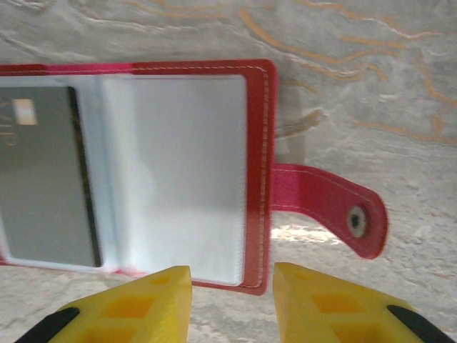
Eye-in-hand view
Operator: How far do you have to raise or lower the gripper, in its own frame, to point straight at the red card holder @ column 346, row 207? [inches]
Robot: 0.9 inches up
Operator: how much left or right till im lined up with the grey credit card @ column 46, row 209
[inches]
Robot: 3.5 inches to the left
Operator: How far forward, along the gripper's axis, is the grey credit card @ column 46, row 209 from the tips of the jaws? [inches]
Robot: approximately 1.7 inches
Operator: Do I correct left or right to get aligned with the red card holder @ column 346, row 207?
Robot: right
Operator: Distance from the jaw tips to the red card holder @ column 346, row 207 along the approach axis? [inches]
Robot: approximately 0.3 inches
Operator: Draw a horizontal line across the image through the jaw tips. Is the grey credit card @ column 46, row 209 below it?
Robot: no
